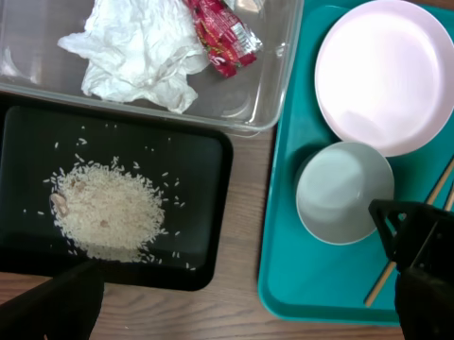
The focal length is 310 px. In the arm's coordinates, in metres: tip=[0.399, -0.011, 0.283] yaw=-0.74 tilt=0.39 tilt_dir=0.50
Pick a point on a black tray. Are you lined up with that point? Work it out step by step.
Black tray: at (10, 240)
Going straight down, the gripper lands at: (218, 178)
Gap right in the image ≈ -0.245 m
Gap up in the image ≈ -0.075 m
Image right, in the arm's axes = (cos(yaw), sin(yaw)) = (cos(-0.74), sin(-0.74)) = (0.738, -0.674)
Image up, in the arm's axes = (-sin(yaw), cos(yaw)) = (0.674, 0.738)
Move = gap right × image right + gap up × image up = -0.245 × (0.738, -0.674) + (-0.075) × (0.674, 0.738) = (-0.231, 0.110) m
New position = tip + move = (0.399, -0.011) + (-0.231, 0.110) = (0.168, 0.099) m
Distance to move = √((-0.231)² + 0.110²) = 0.256 m
Lined up (within 0.02 m)? 0.256 ≥ 0.02, so no
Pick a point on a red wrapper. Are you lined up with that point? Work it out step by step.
Red wrapper: at (232, 42)
Going straight down, the gripper lands at: (218, 178)
Gap right in the image ≈ 0.013 m
Gap up in the image ≈ 0.154 m
Image right, in the arm's axes = (cos(yaw), sin(yaw)) = (cos(-0.74), sin(-0.74)) = (0.738, -0.674)
Image up, in the arm's axes = (-sin(yaw), cos(yaw)) = (0.674, 0.738)
Move = gap right × image right + gap up × image up = 0.013 × (0.738, -0.674) + 0.154 × (0.674, 0.738) = (0.113, 0.105) m
New position = tip + move = (0.399, -0.011) + (0.113, 0.105) = (0.512, 0.094) m
Distance to move = √(0.113² + 0.105²) = 0.154 m
Lined up (within 0.02 m)? 0.154 ≥ 0.02, so no
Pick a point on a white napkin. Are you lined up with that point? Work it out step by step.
White napkin: at (139, 43)
Going straight down, the gripper lands at: (218, 178)
Gap right in the image ≈ -0.087 m
Gap up in the image ≈ 0.150 m
Image right, in the arm's axes = (cos(yaw), sin(yaw)) = (cos(-0.74), sin(-0.74)) = (0.738, -0.674)
Image up, in the arm's axes = (-sin(yaw), cos(yaw)) = (0.674, 0.738)
Move = gap right × image right + gap up × image up = -0.087 × (0.738, -0.674) + 0.150 × (0.674, 0.738) = (0.037, 0.169) m
New position = tip + move = (0.399, -0.011) + (0.037, 0.169) = (0.436, 0.158) m
Distance to move = √(0.037² + 0.169²) = 0.173 m
Lined up (within 0.02 m)? 0.173 ≥ 0.02, so no
